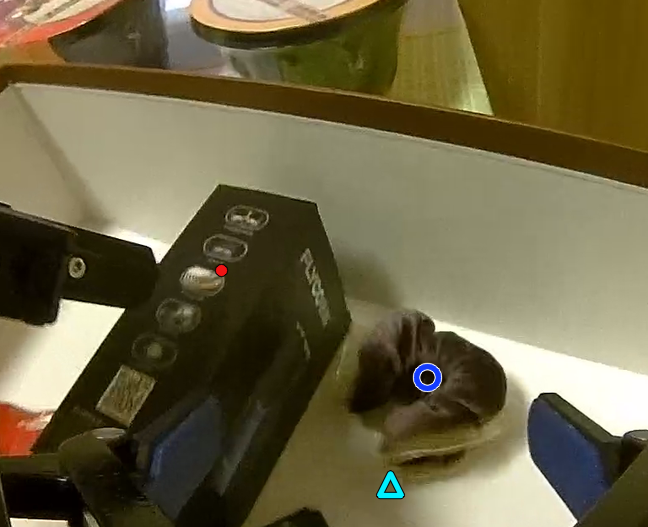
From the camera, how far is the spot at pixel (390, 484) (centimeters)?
23.0 cm.
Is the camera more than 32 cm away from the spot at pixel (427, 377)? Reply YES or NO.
NO.
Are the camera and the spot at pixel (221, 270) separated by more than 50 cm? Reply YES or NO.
NO.
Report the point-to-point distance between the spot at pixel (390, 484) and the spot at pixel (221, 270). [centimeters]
10.3 cm.
